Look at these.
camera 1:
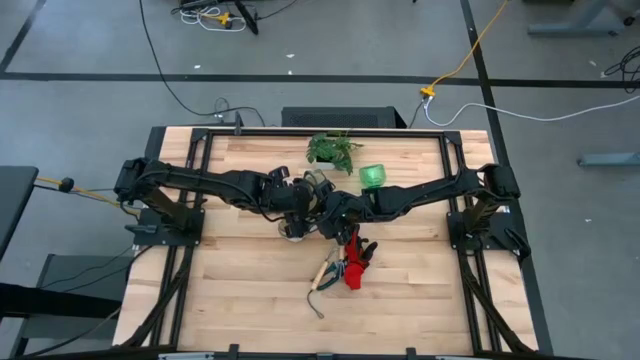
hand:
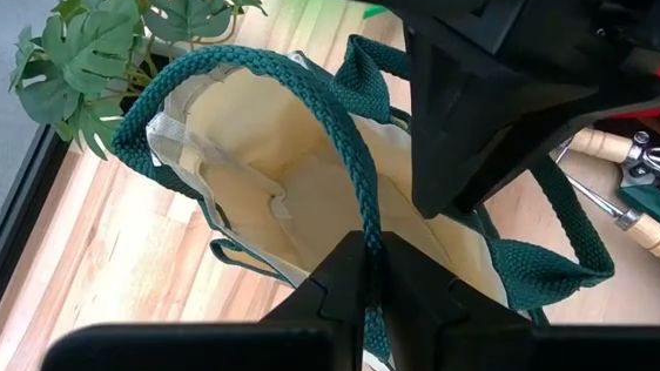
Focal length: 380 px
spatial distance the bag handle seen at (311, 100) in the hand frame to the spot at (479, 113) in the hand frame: 46 mm.
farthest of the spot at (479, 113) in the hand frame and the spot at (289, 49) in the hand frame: The spot at (289, 49) in the hand frame.
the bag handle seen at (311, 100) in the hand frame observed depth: 100 mm.
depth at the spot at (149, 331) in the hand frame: 36 mm.
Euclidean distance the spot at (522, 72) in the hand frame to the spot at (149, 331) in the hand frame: 90 mm.
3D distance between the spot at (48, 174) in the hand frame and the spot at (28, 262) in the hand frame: 84 mm.
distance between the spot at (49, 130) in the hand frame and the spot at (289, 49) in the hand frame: 243 mm.
